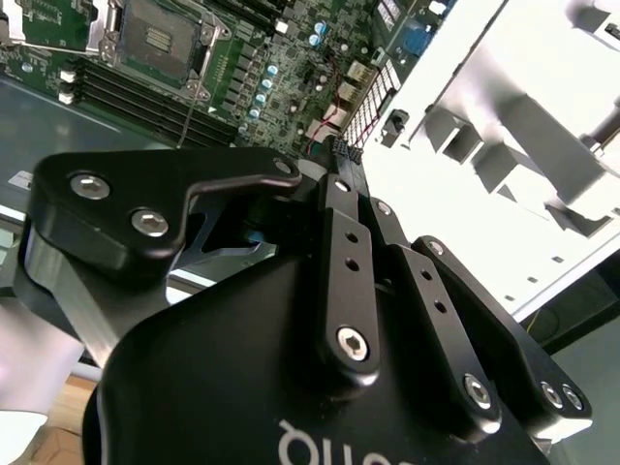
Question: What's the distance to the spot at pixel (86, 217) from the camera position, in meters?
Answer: 0.068 meters

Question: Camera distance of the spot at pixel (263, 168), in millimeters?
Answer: 111 millimeters

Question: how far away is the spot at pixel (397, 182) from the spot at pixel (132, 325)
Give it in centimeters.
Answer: 36.2 centimeters

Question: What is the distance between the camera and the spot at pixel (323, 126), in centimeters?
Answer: 31.6 centimeters

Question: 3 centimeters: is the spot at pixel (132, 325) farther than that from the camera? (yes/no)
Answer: yes

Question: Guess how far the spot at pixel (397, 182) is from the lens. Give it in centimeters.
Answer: 40.2 centimeters

